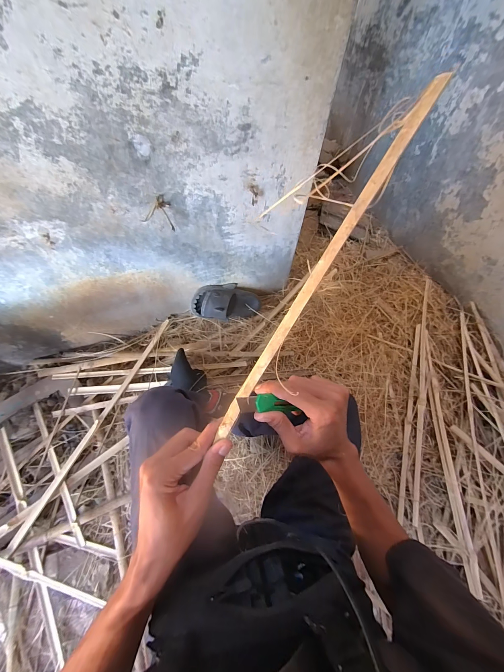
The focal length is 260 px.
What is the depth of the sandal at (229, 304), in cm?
106.2
